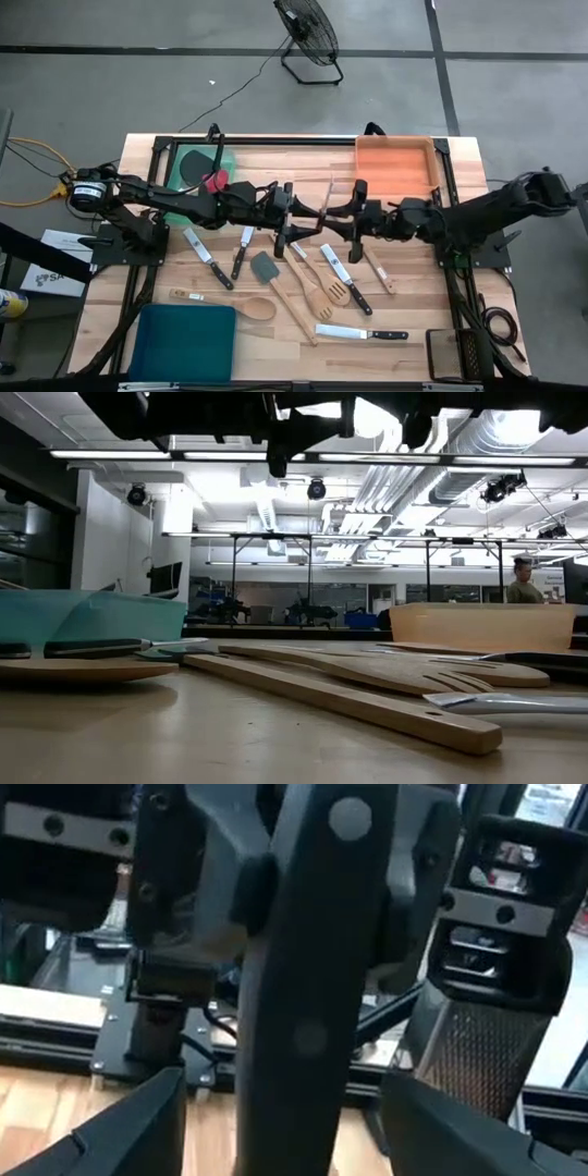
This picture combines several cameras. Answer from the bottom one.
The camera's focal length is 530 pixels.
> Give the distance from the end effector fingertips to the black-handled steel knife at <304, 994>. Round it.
3 cm
